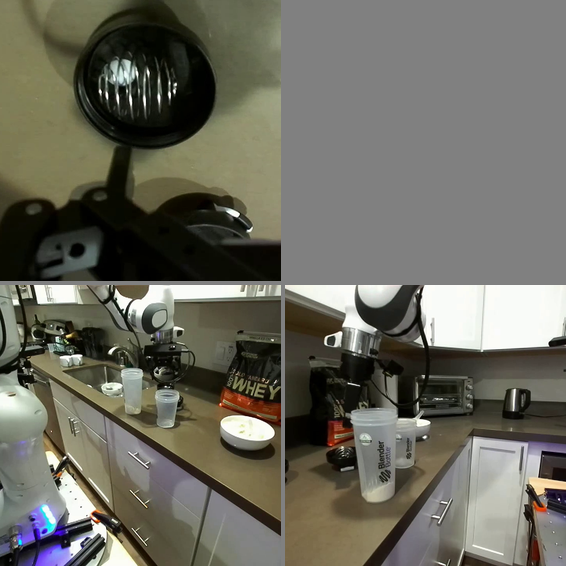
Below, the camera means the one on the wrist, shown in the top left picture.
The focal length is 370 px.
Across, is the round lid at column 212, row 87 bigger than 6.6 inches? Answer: no
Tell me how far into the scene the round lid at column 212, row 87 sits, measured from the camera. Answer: 0.244 meters
